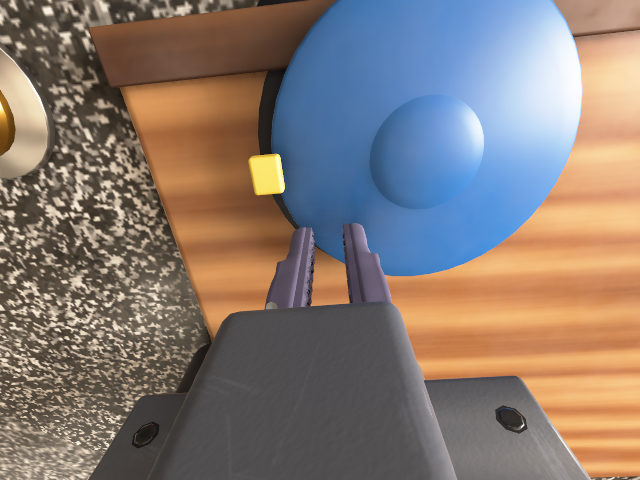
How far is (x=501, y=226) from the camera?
0.179 m

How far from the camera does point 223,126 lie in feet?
0.610

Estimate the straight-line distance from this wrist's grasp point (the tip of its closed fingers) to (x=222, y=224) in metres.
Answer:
0.094

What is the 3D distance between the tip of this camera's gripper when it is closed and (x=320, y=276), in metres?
0.076

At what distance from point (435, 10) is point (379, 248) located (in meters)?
0.123

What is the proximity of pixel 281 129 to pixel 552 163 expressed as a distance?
152 millimetres

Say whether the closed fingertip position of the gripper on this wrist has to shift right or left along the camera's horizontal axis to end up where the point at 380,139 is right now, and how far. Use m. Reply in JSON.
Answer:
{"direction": "right", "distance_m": 0.026}

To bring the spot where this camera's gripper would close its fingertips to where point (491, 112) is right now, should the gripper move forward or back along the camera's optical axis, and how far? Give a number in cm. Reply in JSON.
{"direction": "back", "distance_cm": 2.3}

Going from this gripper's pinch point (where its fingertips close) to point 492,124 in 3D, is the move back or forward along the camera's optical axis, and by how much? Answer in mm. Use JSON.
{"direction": "back", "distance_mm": 21}

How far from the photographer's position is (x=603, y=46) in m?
0.163

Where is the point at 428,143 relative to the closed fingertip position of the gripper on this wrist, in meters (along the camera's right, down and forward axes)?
(0.051, -0.049, -0.021)

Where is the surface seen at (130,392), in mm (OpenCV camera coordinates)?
(-223, 179, 339)

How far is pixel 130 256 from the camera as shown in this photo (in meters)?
0.252

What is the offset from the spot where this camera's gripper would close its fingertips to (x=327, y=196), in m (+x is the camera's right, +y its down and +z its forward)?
(-0.001, -0.025, 0.001)

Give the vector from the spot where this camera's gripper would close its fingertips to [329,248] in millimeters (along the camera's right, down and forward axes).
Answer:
(1, 7, 22)

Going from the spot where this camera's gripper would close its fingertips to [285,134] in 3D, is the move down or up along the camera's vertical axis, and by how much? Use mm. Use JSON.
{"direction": "up", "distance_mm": 57}

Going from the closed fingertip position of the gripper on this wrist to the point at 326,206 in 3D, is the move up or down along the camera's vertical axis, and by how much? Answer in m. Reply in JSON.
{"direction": "up", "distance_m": 0.019}

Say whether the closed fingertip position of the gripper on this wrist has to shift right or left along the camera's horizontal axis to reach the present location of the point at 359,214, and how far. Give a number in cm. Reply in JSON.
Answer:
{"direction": "right", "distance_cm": 1.9}

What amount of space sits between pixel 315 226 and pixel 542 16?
14.9 cm

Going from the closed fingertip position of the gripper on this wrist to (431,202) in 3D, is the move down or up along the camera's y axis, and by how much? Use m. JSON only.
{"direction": "up", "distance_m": 0.020}
